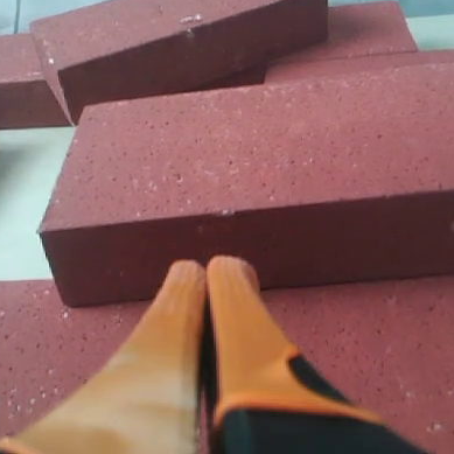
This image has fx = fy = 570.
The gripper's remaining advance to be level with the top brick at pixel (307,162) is 160 millimeters.
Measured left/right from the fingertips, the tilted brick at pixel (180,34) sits 20 millimeters left.
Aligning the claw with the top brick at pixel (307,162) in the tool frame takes 49 millimeters right and 33 millimeters down.
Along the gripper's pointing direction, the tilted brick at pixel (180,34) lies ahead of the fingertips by 345 millimeters.
